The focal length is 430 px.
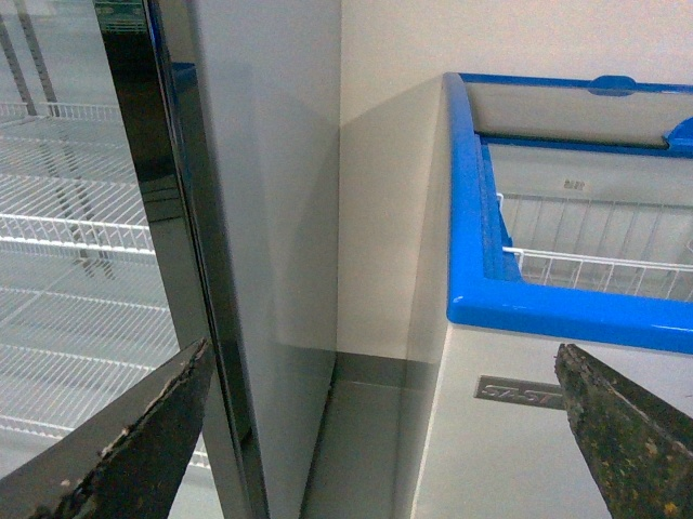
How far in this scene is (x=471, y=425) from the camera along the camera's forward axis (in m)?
0.33

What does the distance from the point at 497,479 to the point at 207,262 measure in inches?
11.76

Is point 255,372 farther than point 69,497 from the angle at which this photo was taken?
Yes

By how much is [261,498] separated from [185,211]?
0.40 m

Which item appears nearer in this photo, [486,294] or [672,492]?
[672,492]

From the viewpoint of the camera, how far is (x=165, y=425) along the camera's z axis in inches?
3.05

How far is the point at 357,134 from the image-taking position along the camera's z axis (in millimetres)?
795

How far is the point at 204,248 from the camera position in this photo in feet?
1.02

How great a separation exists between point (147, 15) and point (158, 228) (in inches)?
5.07

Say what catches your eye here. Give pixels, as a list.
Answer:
- grey cabinet (271, 216)

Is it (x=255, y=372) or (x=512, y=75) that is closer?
(x=255, y=372)

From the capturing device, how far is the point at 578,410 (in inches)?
3.61

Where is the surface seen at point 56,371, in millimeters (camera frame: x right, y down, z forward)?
(-525, 192, 777)

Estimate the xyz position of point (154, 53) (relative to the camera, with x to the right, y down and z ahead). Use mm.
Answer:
(-103, -114, 230)

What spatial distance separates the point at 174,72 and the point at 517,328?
10.09 inches

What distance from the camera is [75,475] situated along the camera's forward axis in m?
0.06

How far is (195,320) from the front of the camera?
0.34 meters

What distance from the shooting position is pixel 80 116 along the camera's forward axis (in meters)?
0.75
